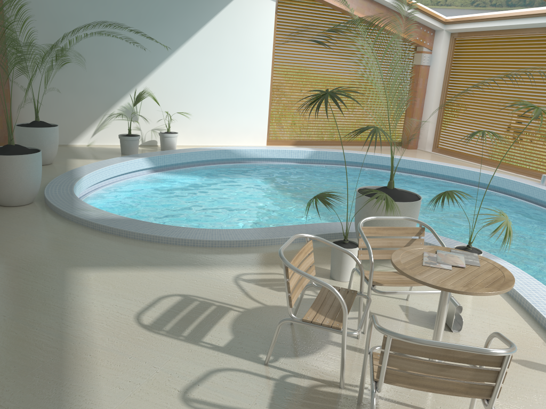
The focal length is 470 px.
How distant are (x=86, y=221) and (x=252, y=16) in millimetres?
7079

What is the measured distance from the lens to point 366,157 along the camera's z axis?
36.0 ft

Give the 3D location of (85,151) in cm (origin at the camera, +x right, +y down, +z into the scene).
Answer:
(-369, -104, 930)

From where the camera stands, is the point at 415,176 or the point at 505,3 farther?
the point at 505,3

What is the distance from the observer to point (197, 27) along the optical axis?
33.1ft

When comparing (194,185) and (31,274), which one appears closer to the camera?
(31,274)

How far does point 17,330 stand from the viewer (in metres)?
3.13

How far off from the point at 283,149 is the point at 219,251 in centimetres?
633

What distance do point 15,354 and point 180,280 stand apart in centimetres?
142

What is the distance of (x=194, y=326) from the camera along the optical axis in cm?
334

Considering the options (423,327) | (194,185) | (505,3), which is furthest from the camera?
(505,3)

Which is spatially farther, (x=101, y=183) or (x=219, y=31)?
(x=219, y=31)

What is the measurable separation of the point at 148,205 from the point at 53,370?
4333 mm

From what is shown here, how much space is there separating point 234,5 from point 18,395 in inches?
371

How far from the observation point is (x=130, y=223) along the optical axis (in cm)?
512

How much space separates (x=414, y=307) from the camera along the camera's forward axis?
3.85 metres

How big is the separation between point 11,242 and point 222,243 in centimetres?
203

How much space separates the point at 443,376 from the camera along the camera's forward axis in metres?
2.11

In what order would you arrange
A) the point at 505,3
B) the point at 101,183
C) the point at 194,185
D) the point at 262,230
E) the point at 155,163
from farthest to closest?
the point at 505,3 > the point at 155,163 > the point at 194,185 > the point at 101,183 > the point at 262,230

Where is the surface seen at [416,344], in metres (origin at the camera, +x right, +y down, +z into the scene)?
(0.63, 0.61, 2.07)

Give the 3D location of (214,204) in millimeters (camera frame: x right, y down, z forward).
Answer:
(-907, -4, 7280)

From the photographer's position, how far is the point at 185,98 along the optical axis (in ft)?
34.2

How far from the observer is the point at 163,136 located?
987cm
